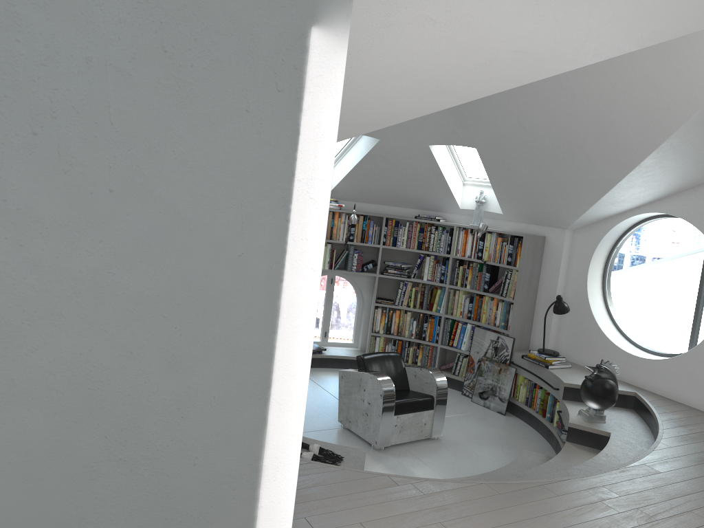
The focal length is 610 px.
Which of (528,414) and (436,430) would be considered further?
(528,414)

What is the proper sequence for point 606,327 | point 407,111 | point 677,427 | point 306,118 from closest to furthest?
point 306,118 → point 407,111 → point 677,427 → point 606,327

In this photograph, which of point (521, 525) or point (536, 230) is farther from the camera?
point (536, 230)

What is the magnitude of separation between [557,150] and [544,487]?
3.13 meters

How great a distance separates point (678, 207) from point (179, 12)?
544 cm

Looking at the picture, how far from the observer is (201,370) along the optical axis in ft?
7.22

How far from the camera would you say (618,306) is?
82.2 feet

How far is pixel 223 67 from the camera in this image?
2089 millimetres

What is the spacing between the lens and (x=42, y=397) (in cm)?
195

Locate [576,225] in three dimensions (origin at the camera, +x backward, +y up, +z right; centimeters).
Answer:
(-678, 22, 250)

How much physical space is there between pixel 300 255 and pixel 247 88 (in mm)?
645

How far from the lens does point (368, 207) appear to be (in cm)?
811

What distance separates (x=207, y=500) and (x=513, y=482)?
2.11m

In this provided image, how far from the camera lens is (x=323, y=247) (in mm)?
2382

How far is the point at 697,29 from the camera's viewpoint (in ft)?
10.4

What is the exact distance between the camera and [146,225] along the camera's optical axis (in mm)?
2032

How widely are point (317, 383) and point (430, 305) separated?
175cm

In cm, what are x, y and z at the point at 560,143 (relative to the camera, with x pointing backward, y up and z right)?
(-548, 92, 188)

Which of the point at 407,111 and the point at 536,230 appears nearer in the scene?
the point at 407,111

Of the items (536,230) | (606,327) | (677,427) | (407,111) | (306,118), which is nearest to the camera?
(306,118)

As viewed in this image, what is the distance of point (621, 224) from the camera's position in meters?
6.50

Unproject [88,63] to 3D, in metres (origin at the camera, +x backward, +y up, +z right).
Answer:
(-1.88, 0.56, -0.81)

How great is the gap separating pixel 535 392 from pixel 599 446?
140cm
